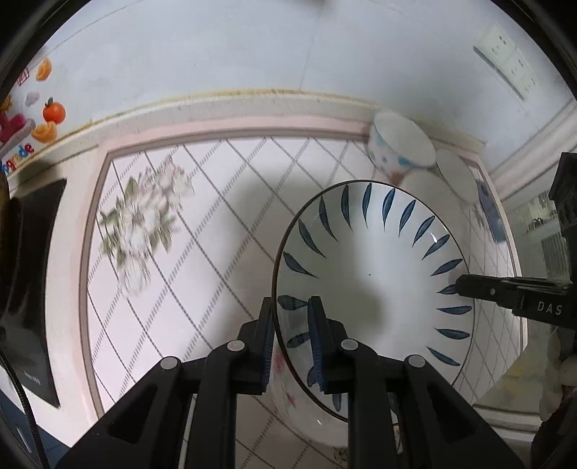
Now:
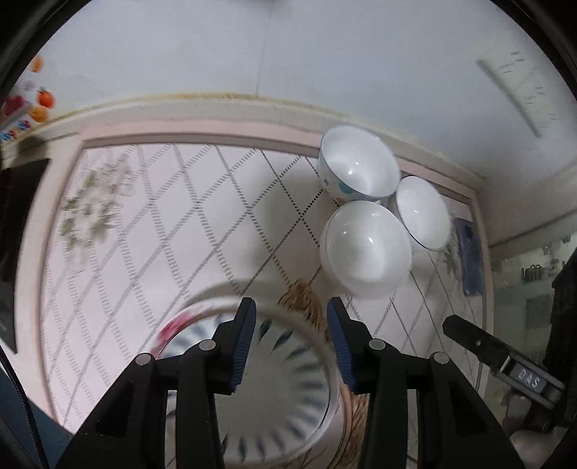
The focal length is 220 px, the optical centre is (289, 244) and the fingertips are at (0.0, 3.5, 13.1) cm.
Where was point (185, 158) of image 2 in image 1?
[243, 151]
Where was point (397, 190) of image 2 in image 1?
[436, 160]
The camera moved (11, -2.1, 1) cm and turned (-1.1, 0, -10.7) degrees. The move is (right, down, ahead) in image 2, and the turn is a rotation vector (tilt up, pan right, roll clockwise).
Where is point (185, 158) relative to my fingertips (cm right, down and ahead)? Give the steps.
In image 1: (243, 151)
Lens distortion: too large to triangulate
Depth by eye: about 27.1 cm
Right of the camera: about -14.7 cm
Down from the camera: about -12.3 cm
Offset = (right, down, depth) - fingertips = (-14.7, -12.3, 27.1) - (0.0, 3.5, 13.1) = (-14.7, -15.8, 14.0) cm
Between the fingers? no
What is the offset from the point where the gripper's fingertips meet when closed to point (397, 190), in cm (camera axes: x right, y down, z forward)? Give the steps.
In image 1: (436, 160)
Lens distortion: too large to triangulate
Depth by eye: about 25.0 cm
Right of the camera: about 13.7 cm
Down from the camera: about -6.9 cm
Offset = (right, down, depth) - fingertips = (13.7, -6.9, 25.0) - (0.0, 3.5, 13.1) = (13.7, -10.4, 11.9) cm
Between the fingers? no
